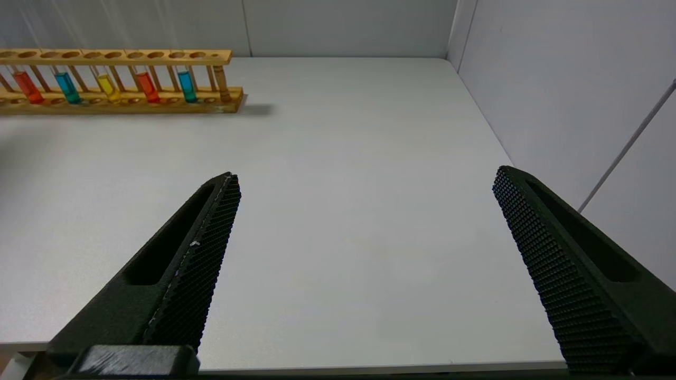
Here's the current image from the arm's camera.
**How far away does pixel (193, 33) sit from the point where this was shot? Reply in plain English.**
Relative to the camera, pixel (193, 33) sits at a depth of 706 mm.

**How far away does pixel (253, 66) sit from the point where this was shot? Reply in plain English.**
Relative to the camera, pixel (253, 66) sits at a depth of 725 mm.

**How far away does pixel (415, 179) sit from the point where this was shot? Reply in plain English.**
Relative to the camera, pixel (415, 179) sits at a depth of 455 mm.

